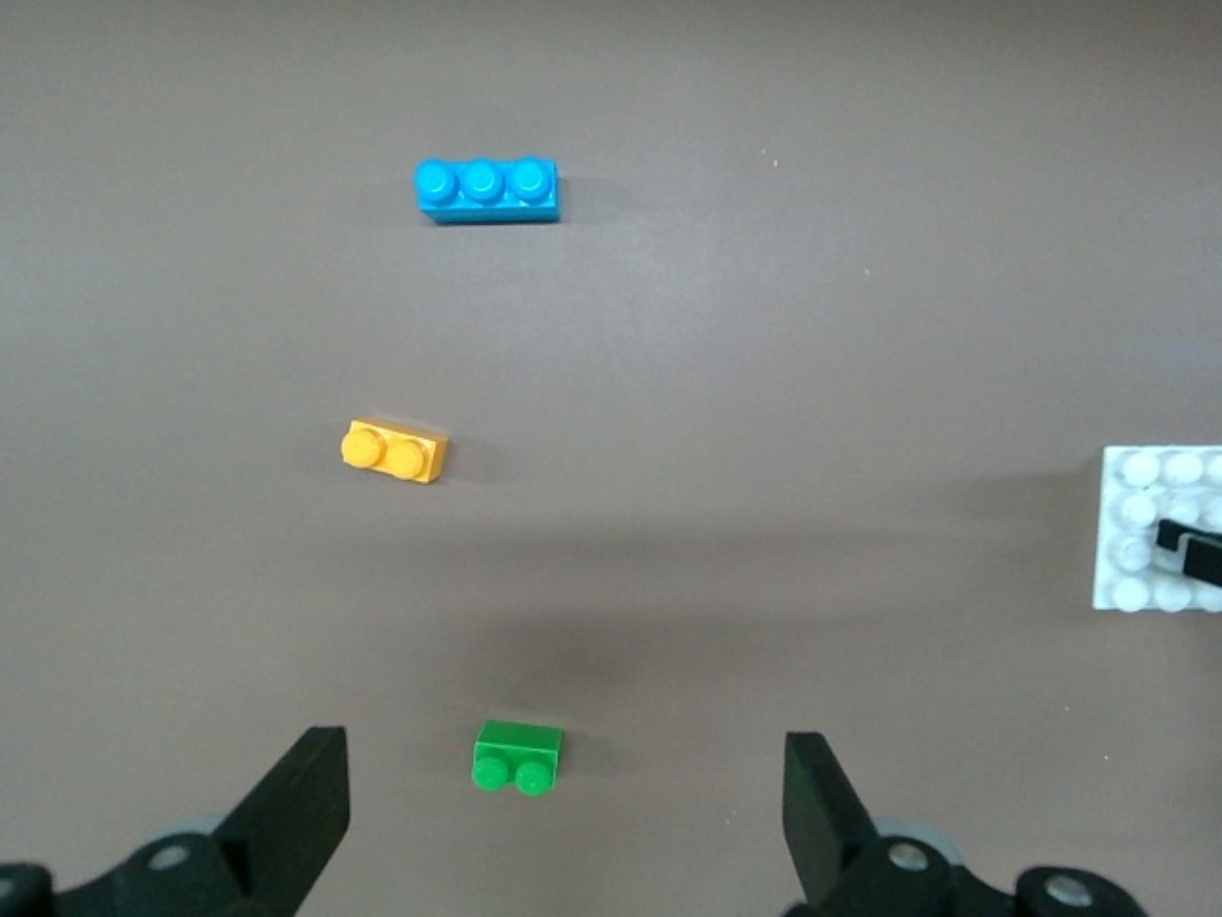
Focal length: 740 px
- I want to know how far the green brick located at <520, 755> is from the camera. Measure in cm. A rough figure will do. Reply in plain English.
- The distance from the camera to the green brick located at <520, 755> is 55 centimetres.
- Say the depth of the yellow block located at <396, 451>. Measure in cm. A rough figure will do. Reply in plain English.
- In this image, the depth of the yellow block located at <396, 451> is roughly 51 centimetres.
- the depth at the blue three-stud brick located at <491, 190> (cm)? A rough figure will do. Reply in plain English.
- Relative to the camera, the blue three-stud brick located at <491, 190> sits at a depth of 49 centimetres.
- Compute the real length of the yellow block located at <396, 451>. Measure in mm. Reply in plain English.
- The physical length of the yellow block located at <396, 451> comes to roughly 72 millimetres.
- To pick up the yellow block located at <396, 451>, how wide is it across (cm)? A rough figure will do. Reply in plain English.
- The yellow block located at <396, 451> has a width of 4 centimetres.
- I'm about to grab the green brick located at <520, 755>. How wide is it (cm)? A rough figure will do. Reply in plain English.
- The real-world width of the green brick located at <520, 755> is close to 6 centimetres.
